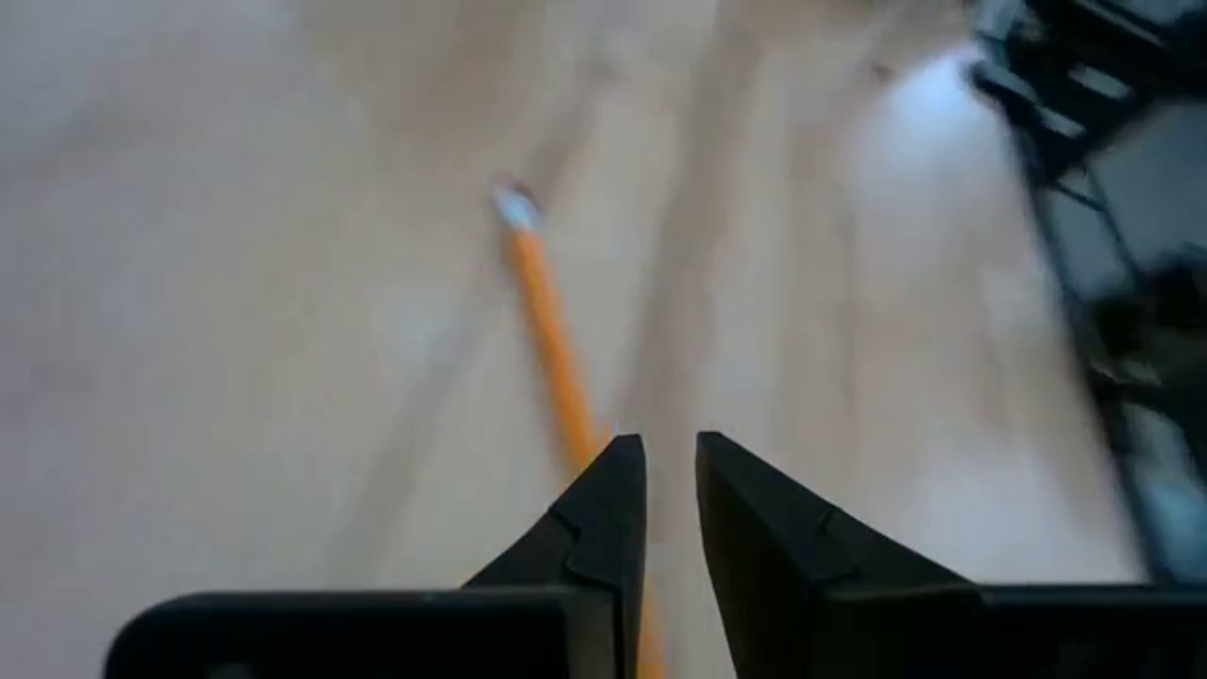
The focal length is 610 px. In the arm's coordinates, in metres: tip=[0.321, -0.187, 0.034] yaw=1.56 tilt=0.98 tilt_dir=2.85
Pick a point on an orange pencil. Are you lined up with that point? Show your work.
Orange pencil: pixel (521, 215)
Where the gripper would land, going straight down: (581, 520)
Offset right in the image ≈ -0.021 m
Offset up in the image ≈ 0.092 m
Image right, in the arm's axes = (cos(yaw), sin(yaw)) = (cos(1.56), sin(1.56)) = (0.011, 1.000)
Image up, in the arm's axes = (-sin(yaw), cos(yaw)) = (-1.000, 0.011)
Move = offset right × image right + offset up × image up = -0.021 × (0.011, 1.000) + 0.092 × (-1.000, 0.011) = (-0.092, -0.020) m
Target = tip + move = (0.321, -0.187) + (-0.092, -0.020) = (0.229, -0.207) m
Length of the move = √((-0.092)² + (-0.020)²) = 0.094 m
Lined up (within 0.02 m)? 0.094 ≥ 0.02, so no
